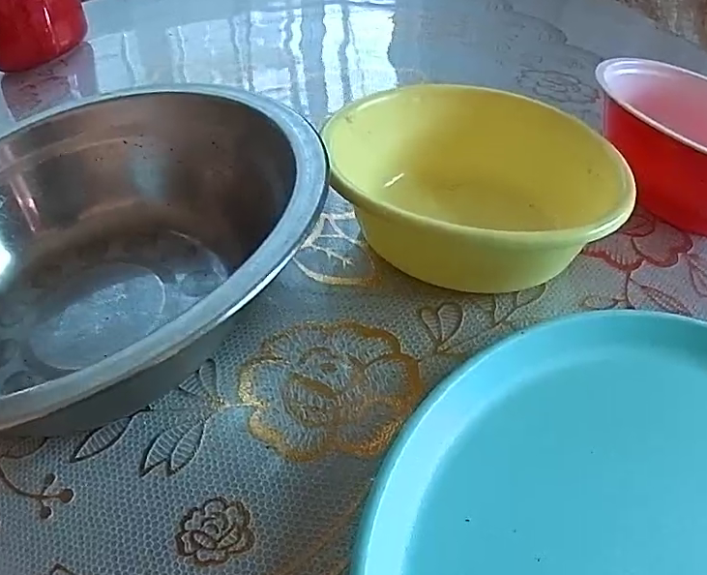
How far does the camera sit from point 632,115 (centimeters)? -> 23.1 cm.
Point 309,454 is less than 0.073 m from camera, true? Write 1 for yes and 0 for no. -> 0
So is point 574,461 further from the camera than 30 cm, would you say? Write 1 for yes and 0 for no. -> 0
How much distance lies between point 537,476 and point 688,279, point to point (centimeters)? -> 13.5 cm.
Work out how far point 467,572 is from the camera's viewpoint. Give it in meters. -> 0.131 m.
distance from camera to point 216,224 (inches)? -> 8.9 in.
